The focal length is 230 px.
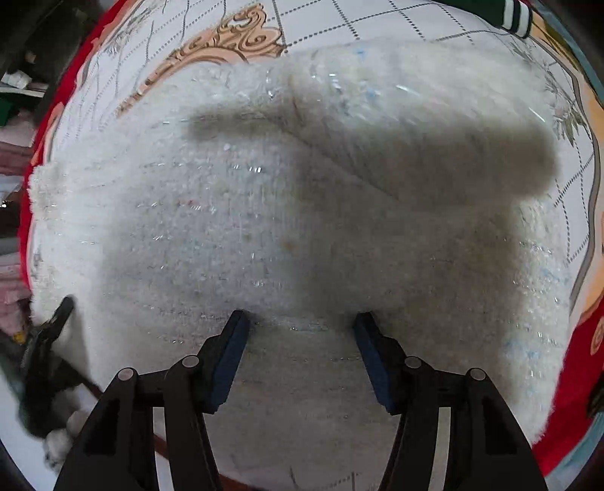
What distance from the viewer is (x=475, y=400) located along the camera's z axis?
0.048 meters

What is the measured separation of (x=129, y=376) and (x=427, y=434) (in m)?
0.097

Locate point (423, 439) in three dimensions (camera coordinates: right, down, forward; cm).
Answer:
(3.1, 4.6, 3.9)

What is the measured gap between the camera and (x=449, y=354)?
0.112 metres

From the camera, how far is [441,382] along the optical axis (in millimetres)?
62

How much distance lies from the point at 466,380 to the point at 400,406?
0.088ft

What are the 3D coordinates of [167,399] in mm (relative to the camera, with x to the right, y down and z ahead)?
(-40, 43, 52)

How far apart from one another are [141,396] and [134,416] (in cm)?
1.1

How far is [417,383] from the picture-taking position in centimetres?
6.0

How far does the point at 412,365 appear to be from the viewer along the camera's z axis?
0.069 m

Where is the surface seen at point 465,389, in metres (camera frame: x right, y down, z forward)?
(0.056, 0.045, 0.055)

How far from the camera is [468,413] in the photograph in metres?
0.046

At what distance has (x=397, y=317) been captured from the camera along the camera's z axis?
11.8cm

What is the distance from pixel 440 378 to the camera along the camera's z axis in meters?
0.064

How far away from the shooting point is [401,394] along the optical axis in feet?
0.198
